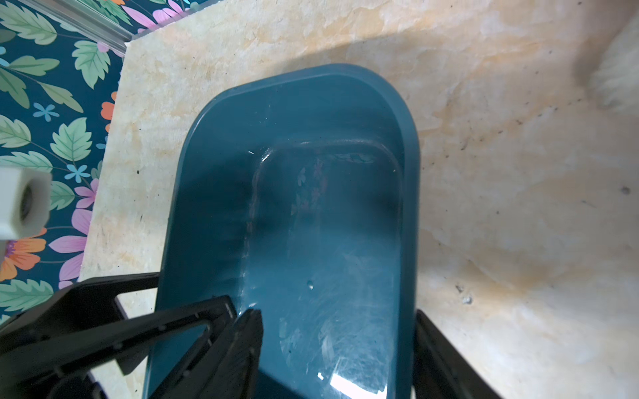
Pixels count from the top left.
> which is deeper the spot at pixel [464, 44] or the spot at pixel [167, 46]
spot at pixel [167, 46]
> How far away does the spot at pixel [141, 71] sit from the point where this was shot? Give it in inches. Round it. Digits only.
14
> Give me the depth of the spot at pixel [485, 196]. Give it in inches. Round it. Digits only.
5
> Tell me how far into the scene the spot at pixel [501, 103] sits, measured from the camera. Give it in inches. Round it. Digits only.
5
